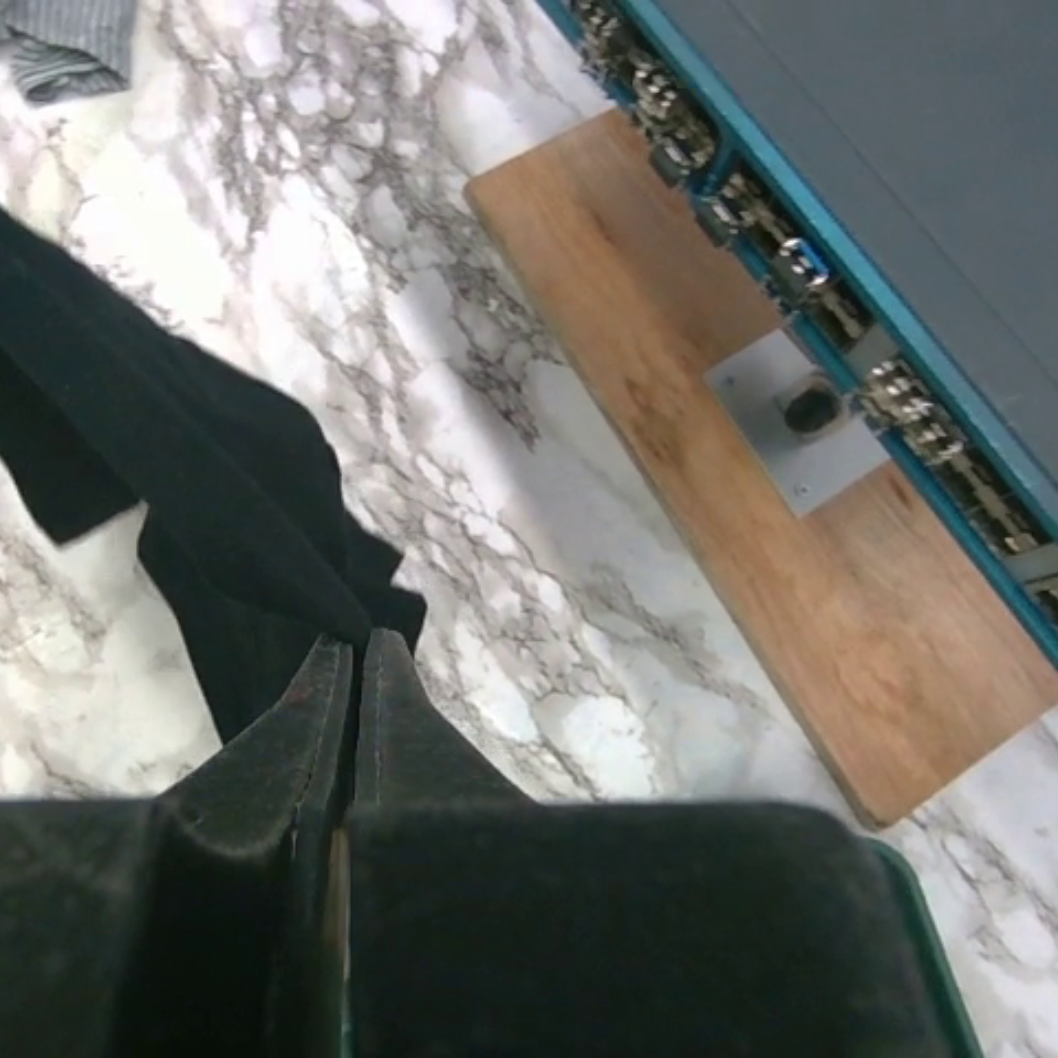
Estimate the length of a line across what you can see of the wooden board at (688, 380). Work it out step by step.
True size: about 43.8 cm
Opposite edges: (523, 157), (972, 763)
Size in pixels = sqrt((972 - 523)^2 + (763 - 157)^2) = 754 px
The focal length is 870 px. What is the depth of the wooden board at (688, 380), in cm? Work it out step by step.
Distance from the camera = focal length * true size / size in pixels = 870 * 43.8 / 754 = 50.5 cm
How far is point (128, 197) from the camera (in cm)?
50.5
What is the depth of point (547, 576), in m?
0.49
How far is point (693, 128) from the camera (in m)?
0.25
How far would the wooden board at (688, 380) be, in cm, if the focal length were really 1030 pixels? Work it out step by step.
Distance from the camera = focal length * true size / size in pixels = 1030 * 43.8 / 754 = 59.8 cm
